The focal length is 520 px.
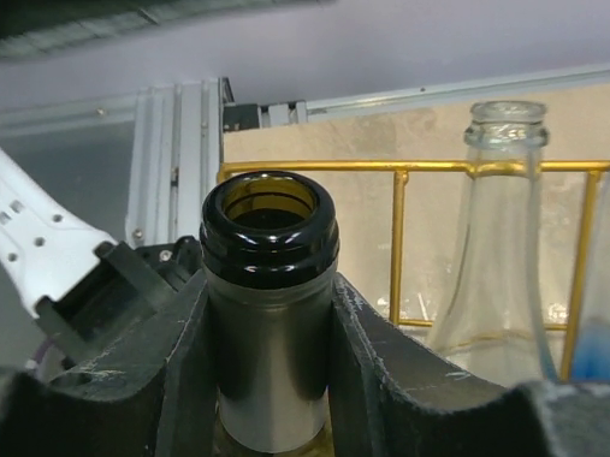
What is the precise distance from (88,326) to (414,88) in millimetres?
420

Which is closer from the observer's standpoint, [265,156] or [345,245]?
[345,245]

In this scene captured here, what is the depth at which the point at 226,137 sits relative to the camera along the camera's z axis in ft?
1.724

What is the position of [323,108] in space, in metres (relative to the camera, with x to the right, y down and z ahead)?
(0.018, -0.128, 0.559)

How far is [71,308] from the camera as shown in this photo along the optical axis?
0.965 ft

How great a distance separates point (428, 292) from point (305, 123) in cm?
22.4

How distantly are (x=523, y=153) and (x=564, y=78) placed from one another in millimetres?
408

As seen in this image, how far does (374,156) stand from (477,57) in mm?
171

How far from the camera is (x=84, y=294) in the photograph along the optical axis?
0.297m

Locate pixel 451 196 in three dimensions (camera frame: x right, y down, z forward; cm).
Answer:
(13.0, -2.9, 47.4)

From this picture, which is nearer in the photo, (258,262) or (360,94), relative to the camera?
(258,262)

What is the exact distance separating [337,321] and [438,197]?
0.387 m

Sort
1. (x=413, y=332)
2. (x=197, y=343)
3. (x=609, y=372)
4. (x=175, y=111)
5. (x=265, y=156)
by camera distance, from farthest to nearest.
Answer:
(x=175, y=111), (x=265, y=156), (x=413, y=332), (x=609, y=372), (x=197, y=343)

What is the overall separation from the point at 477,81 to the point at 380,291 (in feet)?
0.899

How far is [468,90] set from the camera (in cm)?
55.2

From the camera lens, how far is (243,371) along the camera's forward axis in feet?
0.259

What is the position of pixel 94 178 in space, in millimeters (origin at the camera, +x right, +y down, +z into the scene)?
(-213, -50, 514)

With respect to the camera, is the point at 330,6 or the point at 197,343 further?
the point at 330,6

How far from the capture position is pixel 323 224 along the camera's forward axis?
10.5 cm

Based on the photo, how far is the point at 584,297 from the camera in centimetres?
24.7

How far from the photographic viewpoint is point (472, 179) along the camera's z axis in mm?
222

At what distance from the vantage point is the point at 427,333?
0.417m

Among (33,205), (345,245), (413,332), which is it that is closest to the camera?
(33,205)
